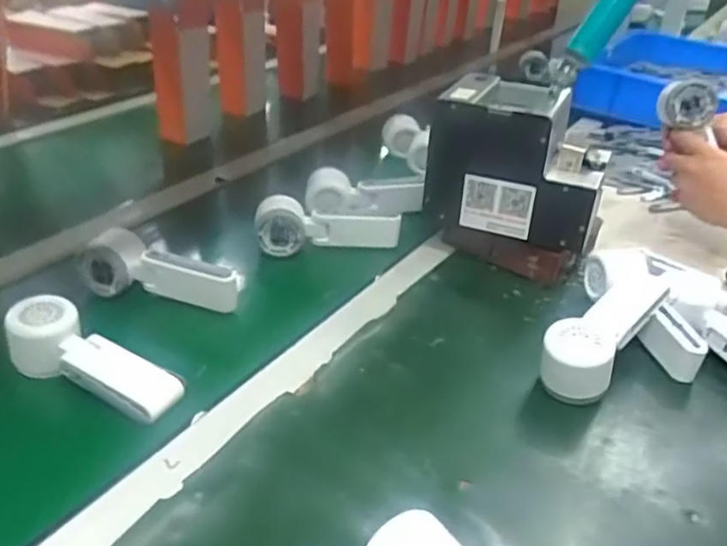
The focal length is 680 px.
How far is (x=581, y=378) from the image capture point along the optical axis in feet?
1.91

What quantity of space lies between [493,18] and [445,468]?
1.66 m

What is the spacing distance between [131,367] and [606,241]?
1.798 ft

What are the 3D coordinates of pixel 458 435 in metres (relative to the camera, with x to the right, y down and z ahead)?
(0.076, 0.130, 0.547)

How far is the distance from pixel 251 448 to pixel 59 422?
0.659ft

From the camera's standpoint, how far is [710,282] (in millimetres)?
674

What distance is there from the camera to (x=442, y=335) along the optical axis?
651 mm

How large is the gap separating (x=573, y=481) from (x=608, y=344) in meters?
0.12

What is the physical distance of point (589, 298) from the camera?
28.52 inches

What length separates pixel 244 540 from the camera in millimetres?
438

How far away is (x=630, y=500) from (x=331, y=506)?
21.8 cm

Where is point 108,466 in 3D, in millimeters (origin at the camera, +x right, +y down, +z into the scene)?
(-224, 169, 591)

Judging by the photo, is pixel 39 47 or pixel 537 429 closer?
pixel 537 429

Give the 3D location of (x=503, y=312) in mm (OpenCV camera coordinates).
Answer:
(142, 40, 699)

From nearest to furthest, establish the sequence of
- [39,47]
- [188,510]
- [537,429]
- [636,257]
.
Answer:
1. [188,510]
2. [537,429]
3. [636,257]
4. [39,47]

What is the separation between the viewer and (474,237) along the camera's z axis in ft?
2.46

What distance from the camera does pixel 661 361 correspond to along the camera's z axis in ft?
2.07

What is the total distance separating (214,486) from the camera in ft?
1.53

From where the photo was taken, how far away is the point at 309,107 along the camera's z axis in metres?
1.32

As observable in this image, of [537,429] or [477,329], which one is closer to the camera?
[537,429]

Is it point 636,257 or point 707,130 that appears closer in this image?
point 636,257

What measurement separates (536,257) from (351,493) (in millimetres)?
361

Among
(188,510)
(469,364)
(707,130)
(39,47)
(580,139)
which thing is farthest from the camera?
(39,47)
